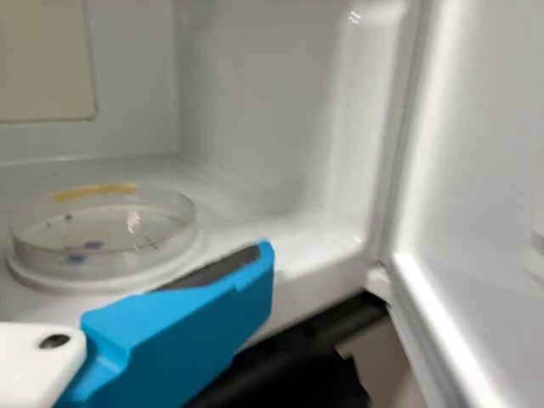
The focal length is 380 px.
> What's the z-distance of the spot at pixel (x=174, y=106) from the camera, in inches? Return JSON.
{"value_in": 15.5}
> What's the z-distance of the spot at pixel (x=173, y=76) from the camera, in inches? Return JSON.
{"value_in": 15.3}
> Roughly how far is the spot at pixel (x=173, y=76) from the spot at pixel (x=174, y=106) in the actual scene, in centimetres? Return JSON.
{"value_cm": 2.9}
